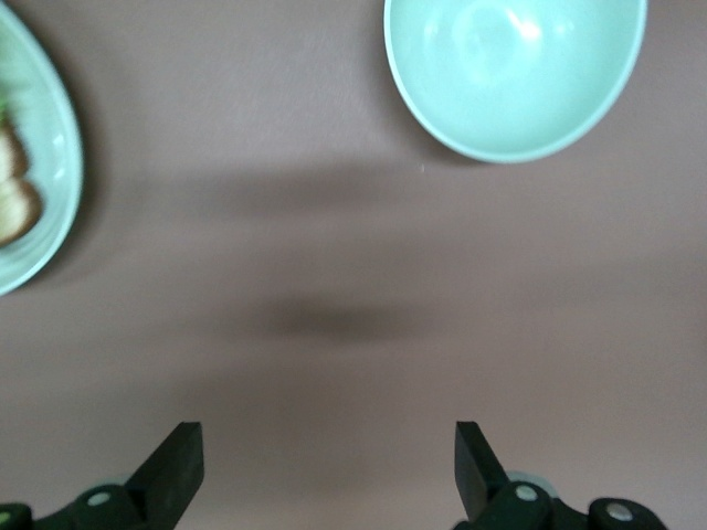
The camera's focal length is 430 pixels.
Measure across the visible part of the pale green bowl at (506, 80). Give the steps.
Actual span ≈ 12.2 cm
Opposite edges: (396, 81), (626, 81)
Span in the image = 626 - 396 = 230 px
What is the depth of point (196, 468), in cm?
14.4
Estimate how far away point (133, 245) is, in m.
0.28
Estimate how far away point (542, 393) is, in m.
0.35
